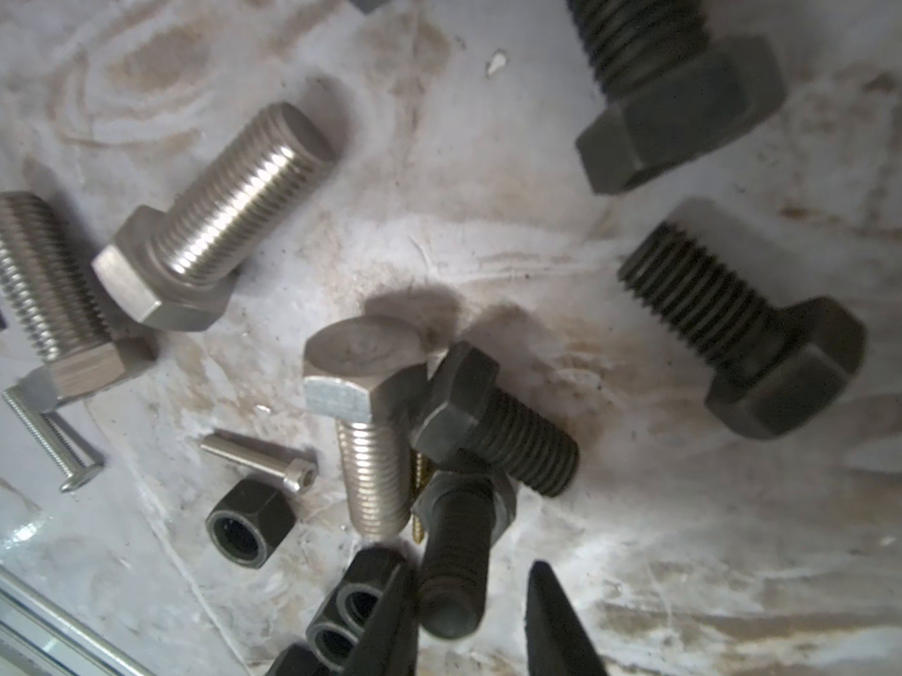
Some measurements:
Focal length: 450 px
To bring the black hex bolt at 784,358 into line with the stationary gripper, toward which side of the picture should it be moved?
left
Would a rightward motion of the gripper carry it toward the silver bolt at 298,472? True or false?
false
To reach where the black hex bolt at 784,358 sits, must the silver bolt at 298,472 move closer to the camera or farther from the camera?
closer
